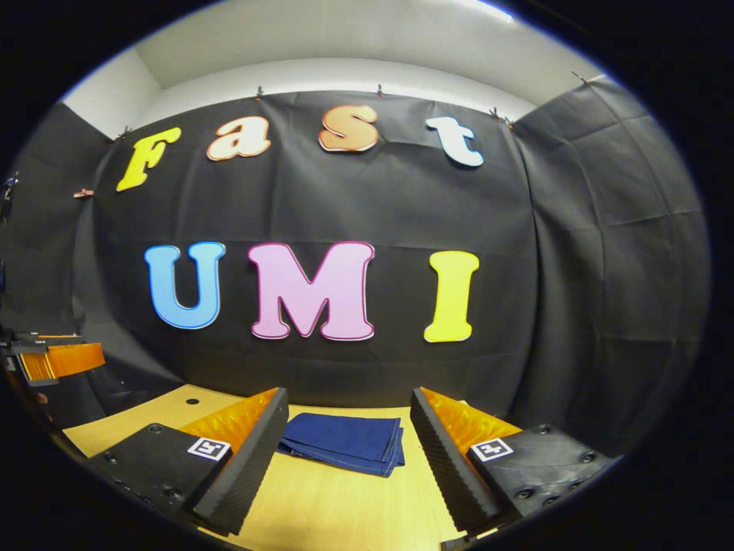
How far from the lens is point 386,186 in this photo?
721mm

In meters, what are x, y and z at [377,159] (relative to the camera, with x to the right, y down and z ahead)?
(0.042, -0.434, 0.726)

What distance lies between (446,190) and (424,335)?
20.90 inches

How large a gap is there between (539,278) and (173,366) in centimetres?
143.8

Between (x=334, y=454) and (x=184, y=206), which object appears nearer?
(x=334, y=454)

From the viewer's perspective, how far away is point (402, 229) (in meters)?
0.717

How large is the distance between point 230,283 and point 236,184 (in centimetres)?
37.3

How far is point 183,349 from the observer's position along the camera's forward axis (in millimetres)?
652

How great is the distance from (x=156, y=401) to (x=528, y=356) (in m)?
1.416

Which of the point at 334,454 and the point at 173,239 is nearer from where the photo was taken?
the point at 334,454

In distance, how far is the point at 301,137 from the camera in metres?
0.706

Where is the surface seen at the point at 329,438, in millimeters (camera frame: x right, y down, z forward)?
(-92, 504, 525)

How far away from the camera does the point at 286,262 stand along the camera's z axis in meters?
0.670

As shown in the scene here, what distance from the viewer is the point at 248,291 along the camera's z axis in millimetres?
664

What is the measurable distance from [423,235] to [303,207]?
37.4 centimetres

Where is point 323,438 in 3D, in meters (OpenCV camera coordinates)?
(-0.108, 0.504, 0.519)

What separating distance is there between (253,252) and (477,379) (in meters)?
0.866

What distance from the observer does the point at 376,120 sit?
746mm

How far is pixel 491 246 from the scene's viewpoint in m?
0.742

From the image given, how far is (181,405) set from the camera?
57.4cm
